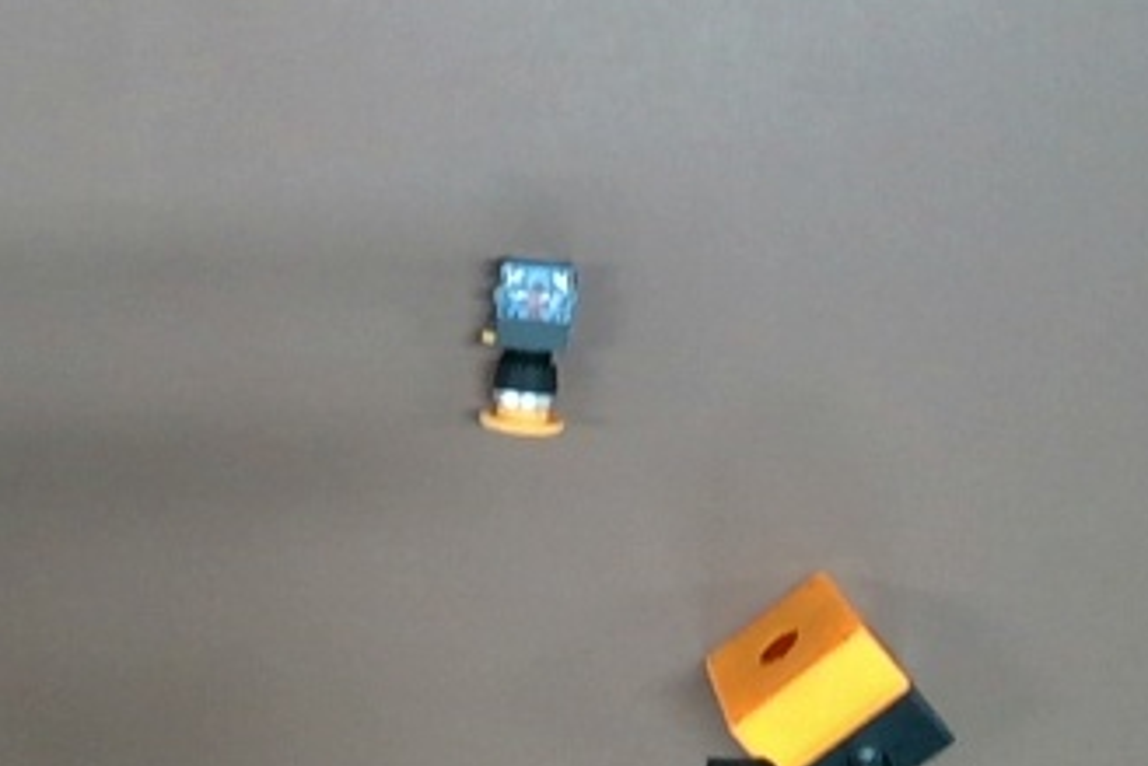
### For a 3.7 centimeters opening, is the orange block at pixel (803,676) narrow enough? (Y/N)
N

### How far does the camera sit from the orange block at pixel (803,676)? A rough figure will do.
about 23 inches

